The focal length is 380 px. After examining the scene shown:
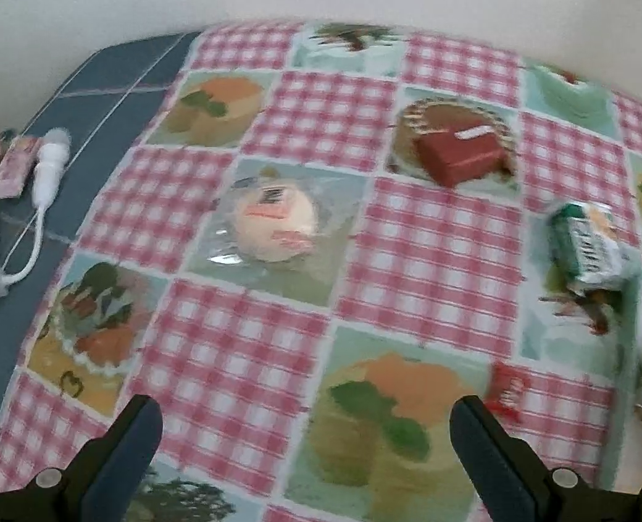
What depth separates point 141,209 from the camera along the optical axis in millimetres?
313

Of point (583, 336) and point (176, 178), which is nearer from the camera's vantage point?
point (583, 336)

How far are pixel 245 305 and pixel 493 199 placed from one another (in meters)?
0.207

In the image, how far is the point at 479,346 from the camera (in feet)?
0.742

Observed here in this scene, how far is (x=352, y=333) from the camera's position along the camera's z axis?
0.240m

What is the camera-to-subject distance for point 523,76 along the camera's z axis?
12.91 inches

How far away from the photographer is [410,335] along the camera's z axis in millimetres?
236

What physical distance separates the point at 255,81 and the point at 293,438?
13.61 inches

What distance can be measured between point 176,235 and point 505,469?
28.3 cm

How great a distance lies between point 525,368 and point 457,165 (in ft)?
0.501

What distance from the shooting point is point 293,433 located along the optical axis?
213 mm

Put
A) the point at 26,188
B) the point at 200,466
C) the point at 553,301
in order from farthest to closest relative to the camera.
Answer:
the point at 26,188 → the point at 553,301 → the point at 200,466

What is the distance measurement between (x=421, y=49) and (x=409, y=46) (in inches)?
0.51

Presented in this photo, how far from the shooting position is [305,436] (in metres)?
0.211

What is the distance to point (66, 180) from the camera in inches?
13.99

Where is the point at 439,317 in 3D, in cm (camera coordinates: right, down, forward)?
(7.8, 3.6, 23.9)

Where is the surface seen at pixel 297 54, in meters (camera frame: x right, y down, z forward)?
(-0.023, -0.228, 0.375)

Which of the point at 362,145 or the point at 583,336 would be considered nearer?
the point at 583,336

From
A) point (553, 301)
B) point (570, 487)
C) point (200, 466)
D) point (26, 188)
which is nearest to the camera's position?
point (570, 487)

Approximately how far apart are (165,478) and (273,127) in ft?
1.003

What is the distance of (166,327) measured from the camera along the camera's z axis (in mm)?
255

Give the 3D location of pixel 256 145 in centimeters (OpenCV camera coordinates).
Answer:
(-5.8, -10.6, 33.2)

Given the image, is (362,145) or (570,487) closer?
(570,487)
